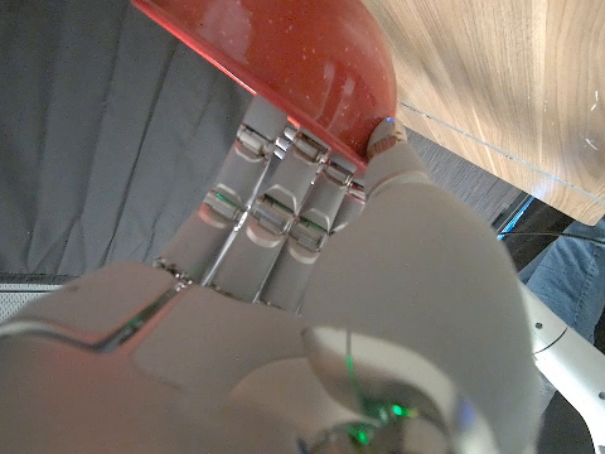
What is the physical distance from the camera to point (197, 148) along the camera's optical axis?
0.779 m

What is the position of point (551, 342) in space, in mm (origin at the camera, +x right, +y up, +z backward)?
(315, -135, -347)

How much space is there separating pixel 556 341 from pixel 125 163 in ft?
2.904

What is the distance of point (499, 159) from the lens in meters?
0.601

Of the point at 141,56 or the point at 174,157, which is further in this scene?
the point at 174,157

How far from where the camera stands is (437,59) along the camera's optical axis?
0.396 metres

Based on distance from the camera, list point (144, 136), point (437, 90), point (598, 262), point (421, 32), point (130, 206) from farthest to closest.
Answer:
point (598, 262) > point (130, 206) > point (144, 136) > point (437, 90) > point (421, 32)

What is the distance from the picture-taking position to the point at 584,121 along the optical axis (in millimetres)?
306

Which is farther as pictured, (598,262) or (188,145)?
(598,262)

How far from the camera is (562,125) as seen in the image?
0.339 m

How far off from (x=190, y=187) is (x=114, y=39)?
1.163 feet

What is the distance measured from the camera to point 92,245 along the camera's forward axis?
30.47 inches

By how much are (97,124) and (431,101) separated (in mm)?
715

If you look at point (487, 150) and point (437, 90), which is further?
point (487, 150)

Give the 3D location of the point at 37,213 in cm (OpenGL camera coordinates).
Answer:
(-62.4, 2.8, -66.6)

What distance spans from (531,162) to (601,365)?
321 mm

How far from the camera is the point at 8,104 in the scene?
0.544 meters

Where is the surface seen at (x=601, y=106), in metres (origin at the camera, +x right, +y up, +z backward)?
(0.286, 0.106, -0.269)

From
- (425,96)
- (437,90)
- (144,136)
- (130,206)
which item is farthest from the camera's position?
(130,206)

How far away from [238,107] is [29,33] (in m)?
0.408

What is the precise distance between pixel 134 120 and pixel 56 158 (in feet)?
0.589

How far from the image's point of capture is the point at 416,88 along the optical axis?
555 mm

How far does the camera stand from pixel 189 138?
2.474ft
